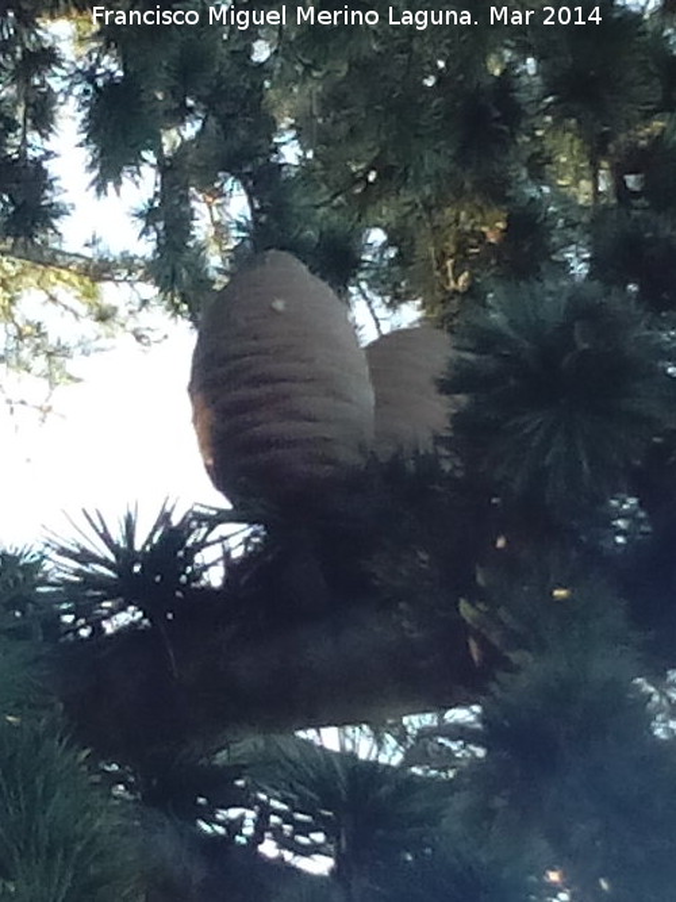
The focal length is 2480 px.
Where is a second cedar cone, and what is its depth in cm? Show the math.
Pixel: (279, 386)
Opposite edges: (273, 250), (284, 502)
Apparent size = √((284 - 273)² + (502 - 250)²) = 252 px
True size ≈ 8.0 cm
Depth = focal length × true size / apparent size = 2480 × 8.0 / 252 = 78.7 cm
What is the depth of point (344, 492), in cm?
74.6
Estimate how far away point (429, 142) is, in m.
0.843
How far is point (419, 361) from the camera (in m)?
0.850
